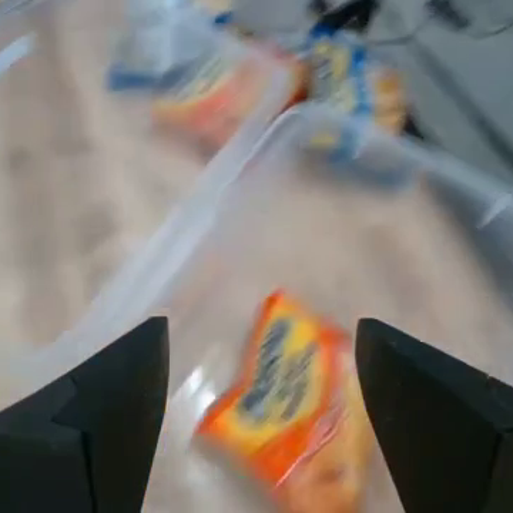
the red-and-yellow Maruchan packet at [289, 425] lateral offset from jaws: right: 3.2 cm
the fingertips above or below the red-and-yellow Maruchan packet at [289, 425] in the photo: above
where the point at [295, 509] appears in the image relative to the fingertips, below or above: below
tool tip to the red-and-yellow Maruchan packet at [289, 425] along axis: 13.6 cm
